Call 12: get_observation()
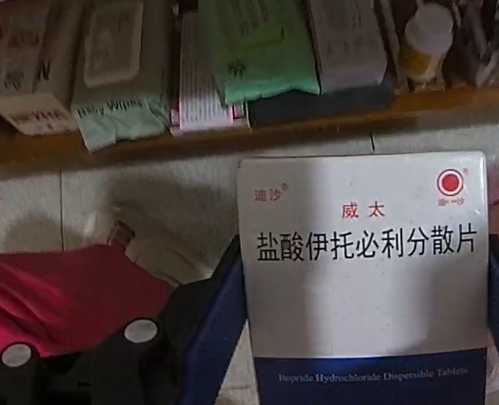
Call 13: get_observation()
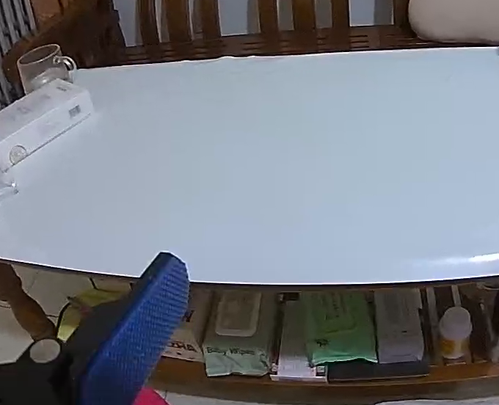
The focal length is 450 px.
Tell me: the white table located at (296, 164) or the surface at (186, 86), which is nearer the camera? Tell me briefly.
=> The white table located at (296, 164) sits closer.
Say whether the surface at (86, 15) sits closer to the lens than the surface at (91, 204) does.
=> No.
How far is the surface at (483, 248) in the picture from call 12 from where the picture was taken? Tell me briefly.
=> Approximately 9.6cm.
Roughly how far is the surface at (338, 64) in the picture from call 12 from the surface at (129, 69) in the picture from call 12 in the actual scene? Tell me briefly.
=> 20.5cm
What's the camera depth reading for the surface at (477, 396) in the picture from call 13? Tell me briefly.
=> That's 70.5cm.
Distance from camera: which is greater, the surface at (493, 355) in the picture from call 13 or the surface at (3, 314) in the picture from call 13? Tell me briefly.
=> The surface at (3, 314) in the picture from call 13, it's more distant.
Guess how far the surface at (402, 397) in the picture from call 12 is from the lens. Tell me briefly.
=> Looks like 10.2cm.
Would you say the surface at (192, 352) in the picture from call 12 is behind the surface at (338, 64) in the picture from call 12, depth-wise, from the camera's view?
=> No.
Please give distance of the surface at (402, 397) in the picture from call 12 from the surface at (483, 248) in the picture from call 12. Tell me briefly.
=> roughly 4.3cm
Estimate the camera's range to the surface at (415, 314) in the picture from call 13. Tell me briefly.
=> The surface at (415, 314) in the picture from call 13 sits about 62.3cm away.
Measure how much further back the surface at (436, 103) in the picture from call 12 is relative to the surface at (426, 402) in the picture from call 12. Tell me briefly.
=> 34.3cm farther.
